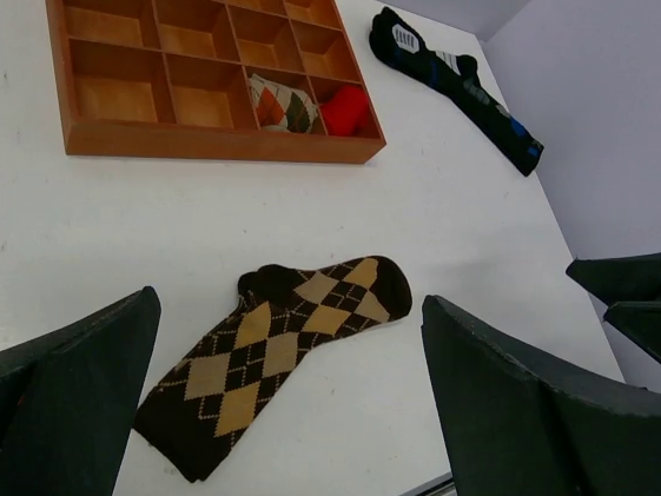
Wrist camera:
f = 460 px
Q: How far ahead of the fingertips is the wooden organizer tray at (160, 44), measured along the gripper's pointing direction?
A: 0.352 m
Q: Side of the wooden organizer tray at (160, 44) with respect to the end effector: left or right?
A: left
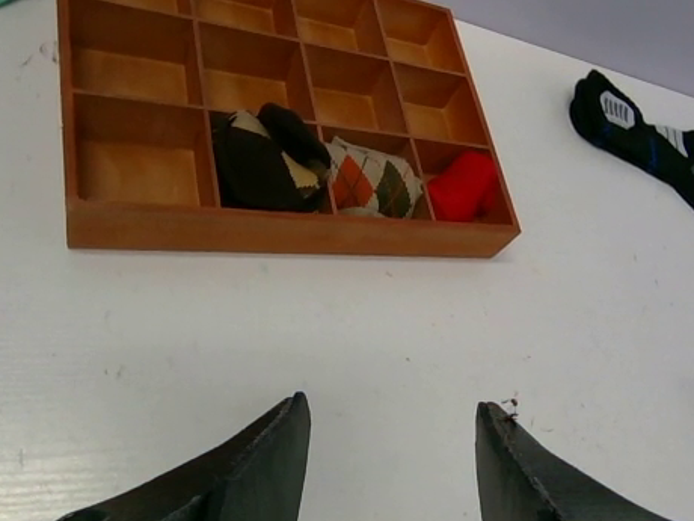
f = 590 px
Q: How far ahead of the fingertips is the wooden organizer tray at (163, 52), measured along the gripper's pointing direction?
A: 0.383 m
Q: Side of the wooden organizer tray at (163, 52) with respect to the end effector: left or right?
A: left
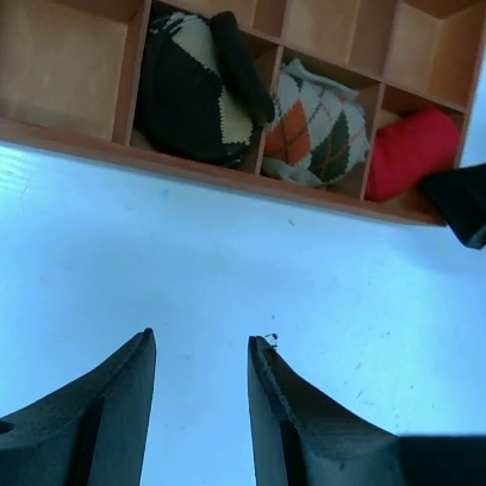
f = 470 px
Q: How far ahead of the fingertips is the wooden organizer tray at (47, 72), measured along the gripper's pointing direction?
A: 0.198 m
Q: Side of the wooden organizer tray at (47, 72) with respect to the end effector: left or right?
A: left
